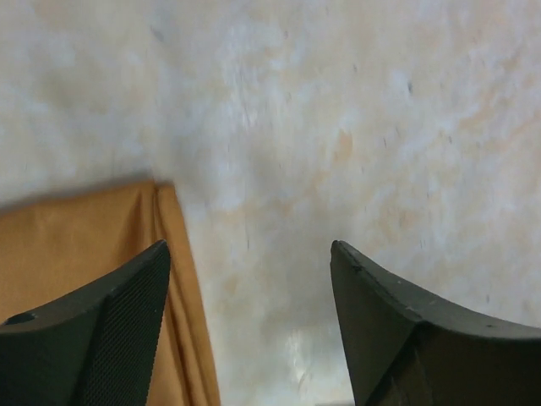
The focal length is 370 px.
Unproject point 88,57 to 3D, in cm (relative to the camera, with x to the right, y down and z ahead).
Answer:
(-8.3, -6.6, 16.1)

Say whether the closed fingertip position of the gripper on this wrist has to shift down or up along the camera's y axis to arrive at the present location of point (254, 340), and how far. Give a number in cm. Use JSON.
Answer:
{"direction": "down", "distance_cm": 7.9}

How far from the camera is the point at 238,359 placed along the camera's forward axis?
0.26 m

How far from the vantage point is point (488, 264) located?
1.110 ft

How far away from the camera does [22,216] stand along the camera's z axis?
17.1cm

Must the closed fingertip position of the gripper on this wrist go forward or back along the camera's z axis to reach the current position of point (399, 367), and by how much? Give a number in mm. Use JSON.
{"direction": "back", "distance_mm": 67}

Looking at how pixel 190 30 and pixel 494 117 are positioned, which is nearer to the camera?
pixel 190 30

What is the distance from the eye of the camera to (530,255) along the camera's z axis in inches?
14.10

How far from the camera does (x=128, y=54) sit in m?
0.17

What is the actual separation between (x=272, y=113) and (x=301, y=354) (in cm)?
18.8

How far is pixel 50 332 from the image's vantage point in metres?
0.06

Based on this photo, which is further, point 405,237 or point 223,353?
point 405,237

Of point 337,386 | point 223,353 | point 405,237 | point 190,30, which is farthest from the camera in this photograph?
point 337,386

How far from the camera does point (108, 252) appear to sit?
194 mm

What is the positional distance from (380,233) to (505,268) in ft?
0.54

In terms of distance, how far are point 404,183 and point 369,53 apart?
0.309 ft

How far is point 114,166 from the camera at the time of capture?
0.18 metres

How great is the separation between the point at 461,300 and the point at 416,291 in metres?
0.29

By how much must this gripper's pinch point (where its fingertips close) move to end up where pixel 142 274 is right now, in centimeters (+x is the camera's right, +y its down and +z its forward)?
(-3.0, 0.2, -4.1)

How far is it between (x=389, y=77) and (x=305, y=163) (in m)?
0.07

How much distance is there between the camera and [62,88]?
16.1 cm

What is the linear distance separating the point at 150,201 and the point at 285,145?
8.3 centimetres

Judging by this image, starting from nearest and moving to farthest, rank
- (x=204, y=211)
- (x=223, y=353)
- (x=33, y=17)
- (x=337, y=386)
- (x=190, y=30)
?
(x=33, y=17) < (x=190, y=30) < (x=204, y=211) < (x=223, y=353) < (x=337, y=386)

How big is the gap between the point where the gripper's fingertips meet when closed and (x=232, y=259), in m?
0.08

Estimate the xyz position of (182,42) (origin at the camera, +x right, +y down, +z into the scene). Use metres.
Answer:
(-0.043, -0.078, 0.174)

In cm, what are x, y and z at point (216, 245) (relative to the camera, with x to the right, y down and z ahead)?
(-3.3, 2.6, 22.2)

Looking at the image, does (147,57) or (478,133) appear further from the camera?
(478,133)
